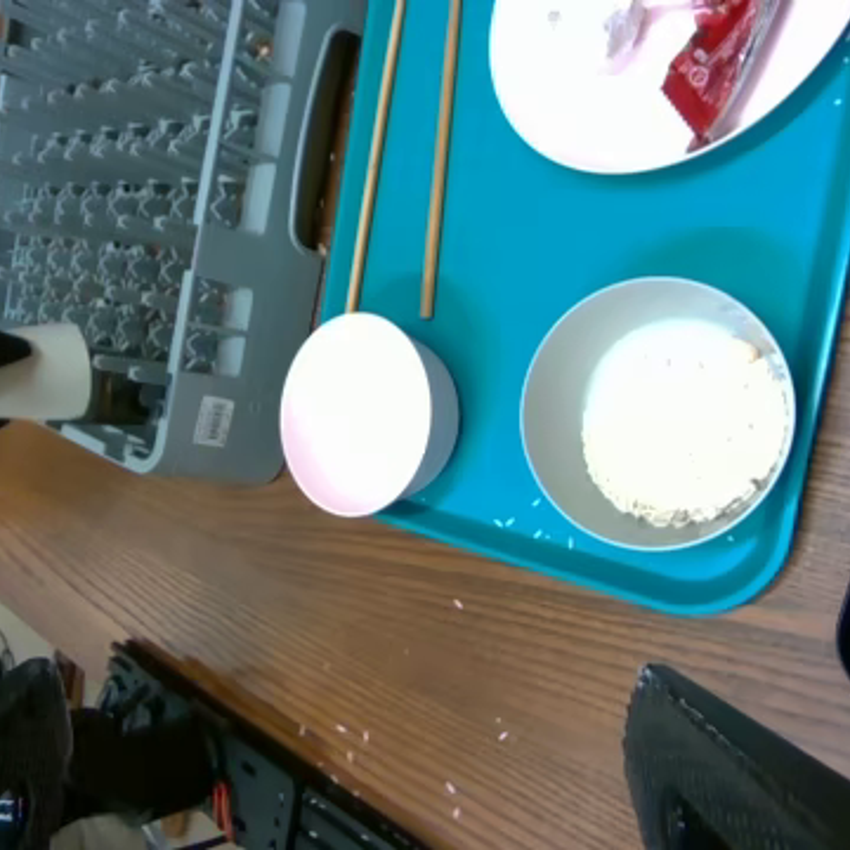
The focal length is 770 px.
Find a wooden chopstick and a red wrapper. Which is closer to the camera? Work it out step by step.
Wooden chopstick: pixel (393, 46), depth ≈ 50.4 cm
Red wrapper: pixel (704, 74), depth ≈ 34.4 cm
Depths: 34.4 < 50.4
Closer: red wrapper
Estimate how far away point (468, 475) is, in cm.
44.7
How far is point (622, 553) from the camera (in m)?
0.380
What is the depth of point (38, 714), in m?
0.088
